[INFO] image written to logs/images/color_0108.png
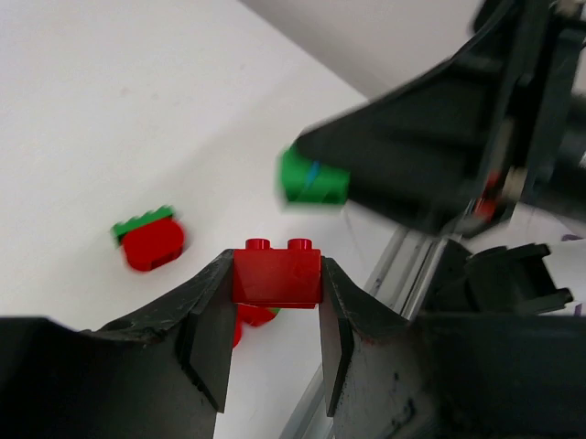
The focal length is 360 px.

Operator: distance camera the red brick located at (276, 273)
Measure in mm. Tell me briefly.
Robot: Depth: 132 millimeters.
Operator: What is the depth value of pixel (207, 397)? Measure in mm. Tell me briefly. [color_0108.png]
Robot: Estimated at 94 millimeters.
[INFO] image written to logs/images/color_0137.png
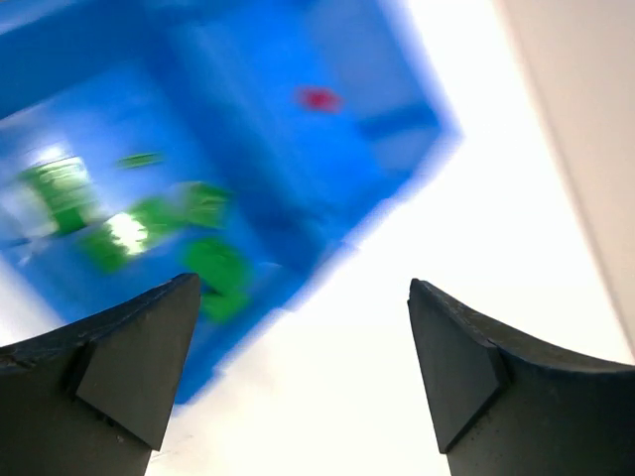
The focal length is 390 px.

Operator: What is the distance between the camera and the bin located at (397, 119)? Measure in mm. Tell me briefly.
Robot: Around 339 millimeters.
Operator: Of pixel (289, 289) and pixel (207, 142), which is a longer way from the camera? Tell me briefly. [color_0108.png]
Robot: Looks like pixel (207, 142).
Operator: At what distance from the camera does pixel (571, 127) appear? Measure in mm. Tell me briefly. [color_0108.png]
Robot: The depth is 141 millimeters.
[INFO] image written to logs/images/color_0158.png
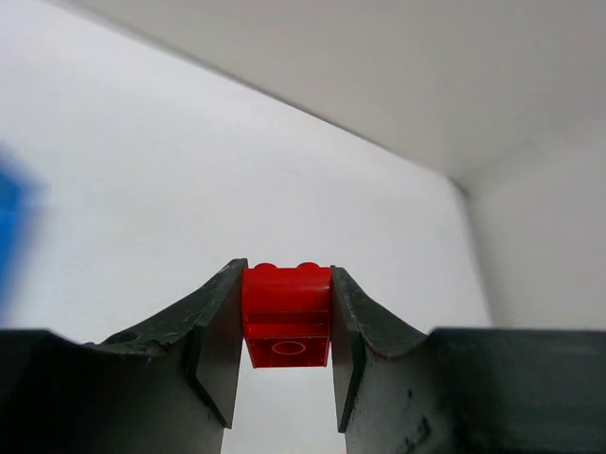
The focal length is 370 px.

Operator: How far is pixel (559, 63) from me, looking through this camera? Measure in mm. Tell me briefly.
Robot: Depth: 542 millimeters.
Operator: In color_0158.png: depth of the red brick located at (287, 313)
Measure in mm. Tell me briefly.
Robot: 130 millimeters.
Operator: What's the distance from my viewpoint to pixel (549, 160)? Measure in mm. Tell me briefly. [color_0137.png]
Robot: Depth: 595 millimeters.
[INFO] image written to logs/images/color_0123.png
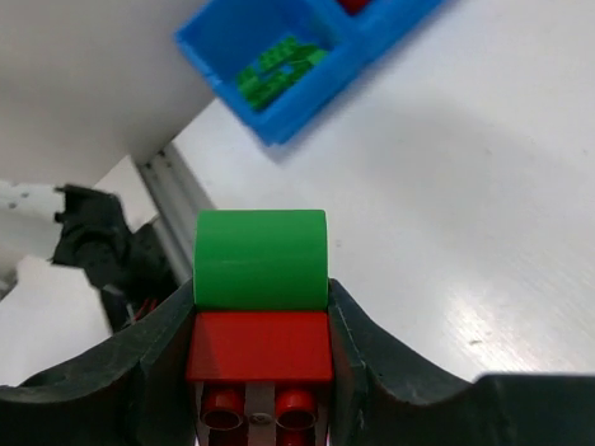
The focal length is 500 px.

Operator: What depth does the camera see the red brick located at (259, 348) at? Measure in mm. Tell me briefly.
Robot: It's roughly 109 millimeters from the lens.
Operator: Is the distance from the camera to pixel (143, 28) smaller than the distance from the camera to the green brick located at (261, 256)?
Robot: no
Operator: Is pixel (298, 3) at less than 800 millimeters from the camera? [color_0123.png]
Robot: yes
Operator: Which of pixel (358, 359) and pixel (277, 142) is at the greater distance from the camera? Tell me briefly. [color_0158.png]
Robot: The farther one is pixel (277, 142).
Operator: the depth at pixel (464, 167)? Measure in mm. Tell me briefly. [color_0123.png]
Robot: That's 456 millimeters.
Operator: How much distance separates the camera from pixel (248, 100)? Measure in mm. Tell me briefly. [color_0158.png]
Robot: Its depth is about 582 millimeters.
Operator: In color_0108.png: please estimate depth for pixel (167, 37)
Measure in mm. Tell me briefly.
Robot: Roughly 524 millimeters from the viewpoint.
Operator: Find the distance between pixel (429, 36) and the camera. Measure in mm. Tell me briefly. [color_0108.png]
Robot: 538 millimeters from the camera.
